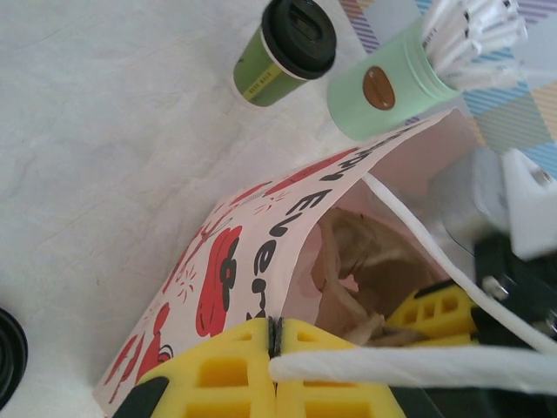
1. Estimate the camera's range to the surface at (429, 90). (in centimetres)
The camera is 40.2 cm from the surface at (429, 90).
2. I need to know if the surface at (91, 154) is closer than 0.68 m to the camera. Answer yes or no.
yes
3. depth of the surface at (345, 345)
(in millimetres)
76 mm.
